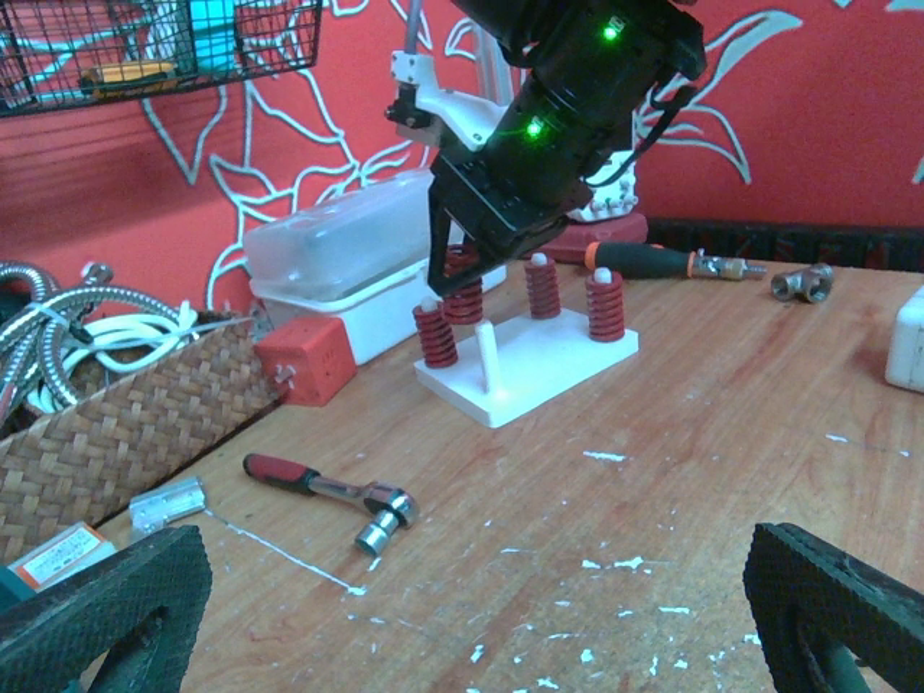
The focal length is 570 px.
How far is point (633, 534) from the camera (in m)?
0.303
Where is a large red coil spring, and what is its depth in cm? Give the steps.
Position in the image: (438, 340)
Opposite edges: (429, 306), (443, 367)
Size in the image = sqrt((443 - 429)^2 + (367 - 306)^2) = 63 px
Real size: about 5.4 cm
Distance from the camera = focal length * real size / size in the image = 570 * 5.4 / 63 = 48.9 cm
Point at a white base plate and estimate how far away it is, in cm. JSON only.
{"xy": [546, 357], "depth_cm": 46.9}
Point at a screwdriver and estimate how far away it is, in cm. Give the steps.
Position in the image: (637, 260)
Opposite edges: (585, 259), (747, 262)
Size in the image = sqrt((747 - 585)^2 + (262 - 259)^2) = 162 px
Real size: about 16.7 cm
Distance from the camera = focal length * real size / size in the image = 570 * 16.7 / 162 = 58.8 cm
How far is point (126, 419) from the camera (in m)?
0.387
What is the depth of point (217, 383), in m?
0.436
